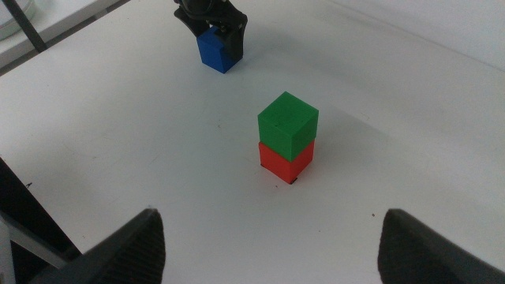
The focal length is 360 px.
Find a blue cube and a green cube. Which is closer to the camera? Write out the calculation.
Blue cube: pixel (216, 58), depth ≈ 57.4 cm
Green cube: pixel (288, 117), depth ≈ 39.7 cm
Compare the depths: 39.7 < 57.4
Closer: green cube
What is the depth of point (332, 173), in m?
0.47
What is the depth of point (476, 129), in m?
0.49
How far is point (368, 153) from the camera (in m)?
0.48
